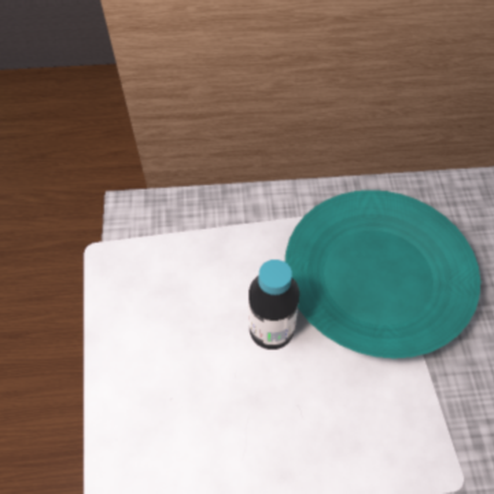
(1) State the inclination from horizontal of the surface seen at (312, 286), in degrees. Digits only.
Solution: 25
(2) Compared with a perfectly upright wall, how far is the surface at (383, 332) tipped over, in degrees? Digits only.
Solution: 68
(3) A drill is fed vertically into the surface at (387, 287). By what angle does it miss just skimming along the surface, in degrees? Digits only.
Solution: 90
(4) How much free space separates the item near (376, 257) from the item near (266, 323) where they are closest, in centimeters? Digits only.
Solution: 0.6
